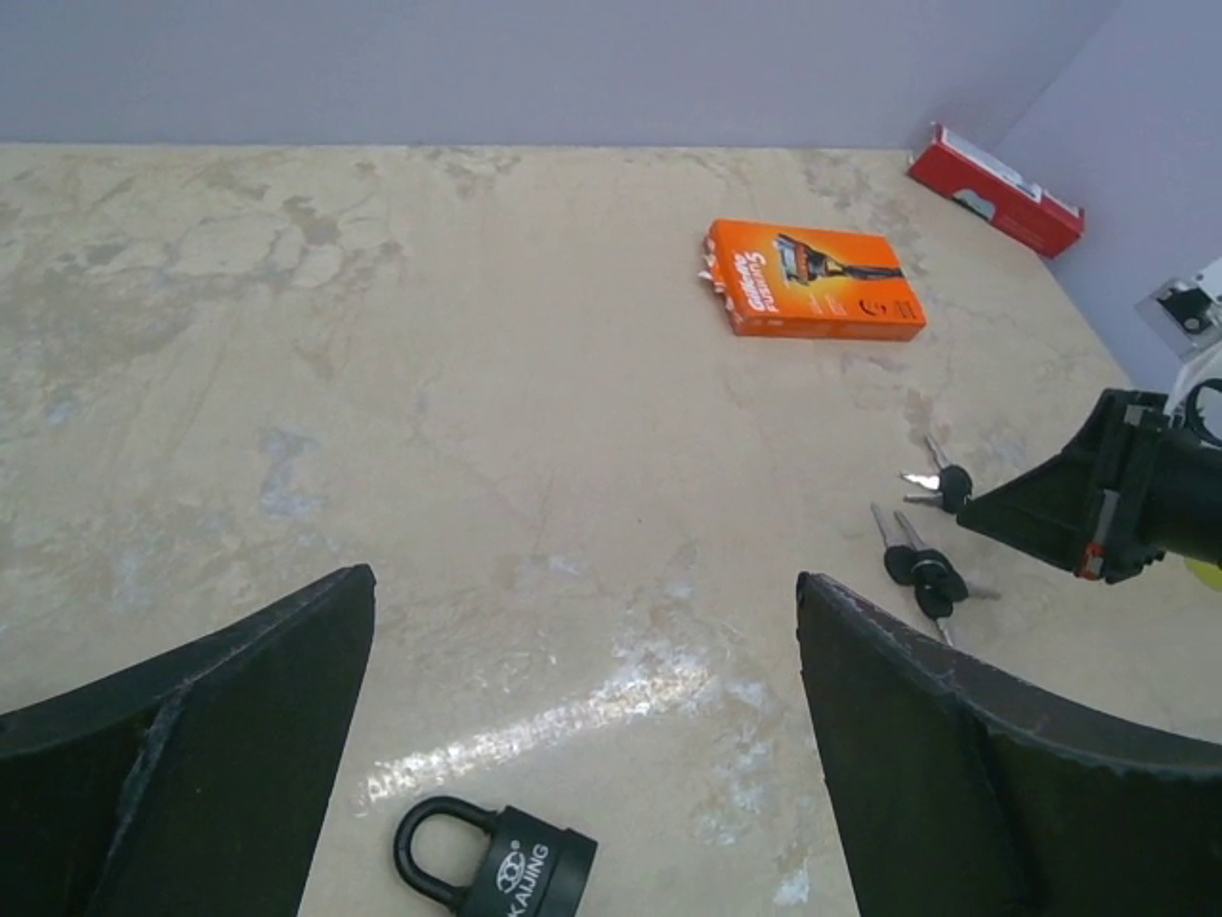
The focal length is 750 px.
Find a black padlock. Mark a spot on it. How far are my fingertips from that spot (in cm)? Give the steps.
Where the fingertips would meet: at (581, 587), depth ≈ 14.8 cm
Black padlock: at (531, 874), depth ≈ 33.0 cm
Forward = object depth - fingertip depth = 33.0 - 14.8 = 18.2 cm
Right of the fingertips ≈ -3.3 cm
Down from the fingertips ≈ 15.8 cm
Straight-line distance = √(forward² + right² + down²) = √(18.2² + (-3.3)² + 15.8²) = 24.3 cm
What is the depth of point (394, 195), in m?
0.538
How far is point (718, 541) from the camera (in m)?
0.479
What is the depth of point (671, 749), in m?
0.405
